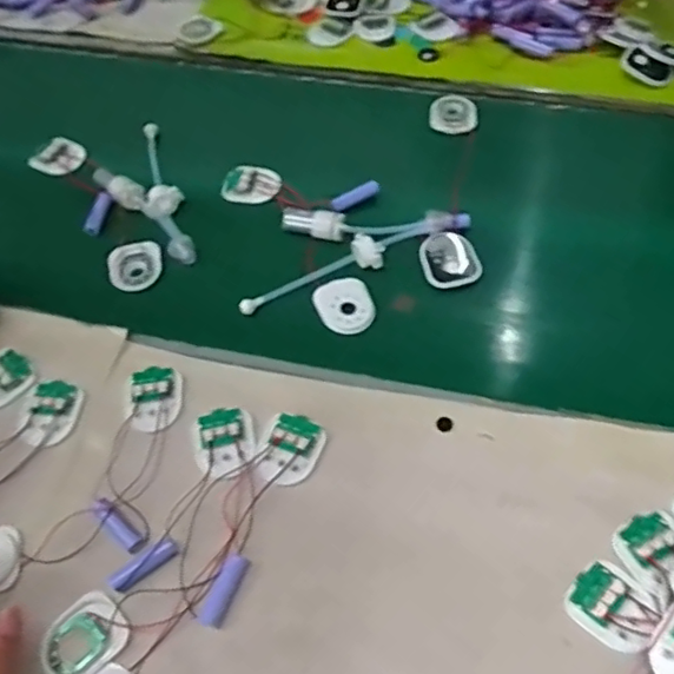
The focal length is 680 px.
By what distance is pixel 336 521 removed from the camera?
1.674 feet

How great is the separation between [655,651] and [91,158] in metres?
0.710

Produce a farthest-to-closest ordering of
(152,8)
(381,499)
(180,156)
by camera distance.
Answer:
(152,8)
(180,156)
(381,499)

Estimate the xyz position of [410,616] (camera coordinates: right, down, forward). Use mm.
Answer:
(52, 196, 475)

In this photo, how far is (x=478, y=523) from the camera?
1.644 ft

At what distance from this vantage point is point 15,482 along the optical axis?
0.552 metres

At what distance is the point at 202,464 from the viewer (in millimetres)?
535

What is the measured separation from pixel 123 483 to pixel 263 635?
0.526ft

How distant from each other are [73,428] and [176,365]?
0.327 ft

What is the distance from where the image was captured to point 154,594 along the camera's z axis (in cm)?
48.5

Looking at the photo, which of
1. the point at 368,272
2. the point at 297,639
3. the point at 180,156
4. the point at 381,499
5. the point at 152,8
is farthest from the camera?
the point at 152,8

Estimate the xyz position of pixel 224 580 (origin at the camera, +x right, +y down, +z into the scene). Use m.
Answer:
(-0.081, 0.176, 0.490)

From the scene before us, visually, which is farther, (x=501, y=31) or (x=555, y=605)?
(x=501, y=31)

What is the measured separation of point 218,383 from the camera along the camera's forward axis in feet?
1.915

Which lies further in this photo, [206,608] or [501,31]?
[501,31]

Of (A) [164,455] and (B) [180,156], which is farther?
(B) [180,156]

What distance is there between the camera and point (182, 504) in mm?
516

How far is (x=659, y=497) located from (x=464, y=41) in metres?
0.617

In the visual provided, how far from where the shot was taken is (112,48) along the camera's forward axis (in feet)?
3.366

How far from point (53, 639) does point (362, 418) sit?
10.78 inches

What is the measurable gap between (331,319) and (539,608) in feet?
0.967

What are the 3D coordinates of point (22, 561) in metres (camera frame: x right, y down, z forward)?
(-0.239, 0.171, 0.516)

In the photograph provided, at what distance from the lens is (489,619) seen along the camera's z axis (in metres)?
0.472
